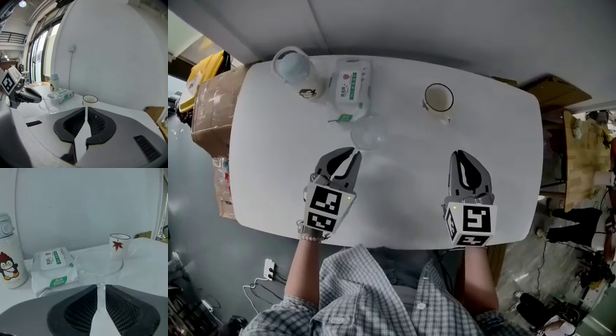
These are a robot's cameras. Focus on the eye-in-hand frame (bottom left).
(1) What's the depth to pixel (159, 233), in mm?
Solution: It's roughly 2323 mm from the lens.
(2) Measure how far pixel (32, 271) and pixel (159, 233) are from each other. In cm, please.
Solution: Somewhere around 355.8 cm.
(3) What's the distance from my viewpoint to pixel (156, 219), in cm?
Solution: The depth is 116.3 cm.
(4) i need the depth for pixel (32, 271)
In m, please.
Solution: About 0.197 m from the camera.
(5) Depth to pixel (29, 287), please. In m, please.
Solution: Its depth is about 0.221 m.
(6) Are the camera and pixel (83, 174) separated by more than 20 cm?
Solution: Yes
